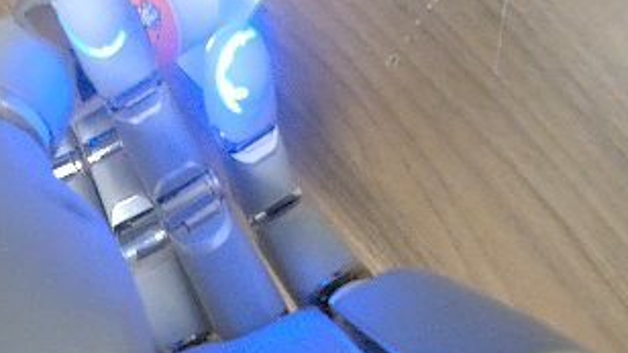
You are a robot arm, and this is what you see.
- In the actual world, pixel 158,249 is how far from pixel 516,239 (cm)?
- The distance is about 16.8 cm.
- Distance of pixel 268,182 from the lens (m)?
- About 0.110 m from the camera.
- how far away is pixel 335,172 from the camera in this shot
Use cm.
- Close to 23.1 cm.
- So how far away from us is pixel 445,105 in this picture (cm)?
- About 21.0 cm.
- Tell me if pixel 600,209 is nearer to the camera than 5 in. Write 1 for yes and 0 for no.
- 0
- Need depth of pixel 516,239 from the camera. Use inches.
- Looks like 8.7 in.
